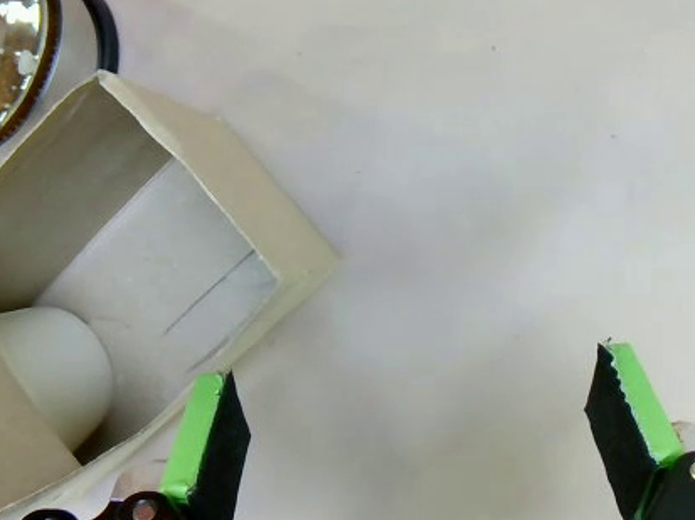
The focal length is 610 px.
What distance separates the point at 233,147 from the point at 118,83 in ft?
0.223

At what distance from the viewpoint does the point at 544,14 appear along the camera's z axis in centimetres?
23.0

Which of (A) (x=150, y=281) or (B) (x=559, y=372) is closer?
(B) (x=559, y=372)

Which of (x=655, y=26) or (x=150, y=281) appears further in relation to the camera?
(x=150, y=281)

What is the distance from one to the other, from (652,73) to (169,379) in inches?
9.64

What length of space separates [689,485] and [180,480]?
0.302 ft

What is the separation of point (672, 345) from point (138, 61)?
265 millimetres

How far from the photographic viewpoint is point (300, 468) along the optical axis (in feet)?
0.819

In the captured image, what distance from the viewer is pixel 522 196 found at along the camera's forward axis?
0.232 m

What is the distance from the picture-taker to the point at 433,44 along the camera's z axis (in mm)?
239

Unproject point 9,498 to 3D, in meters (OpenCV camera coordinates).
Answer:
(-0.092, 0.066, 0.140)

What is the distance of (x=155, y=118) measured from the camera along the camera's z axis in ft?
0.549

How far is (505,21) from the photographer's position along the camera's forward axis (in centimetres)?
23.3

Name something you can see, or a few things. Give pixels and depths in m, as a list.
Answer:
- carrier [130, 249]: 0.264 m

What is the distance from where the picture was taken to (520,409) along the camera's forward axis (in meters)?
0.232

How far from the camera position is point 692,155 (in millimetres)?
218

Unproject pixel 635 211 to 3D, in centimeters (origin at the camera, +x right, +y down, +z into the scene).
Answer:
(11.4, -1.8, 22.3)

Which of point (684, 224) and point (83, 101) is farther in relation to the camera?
point (684, 224)
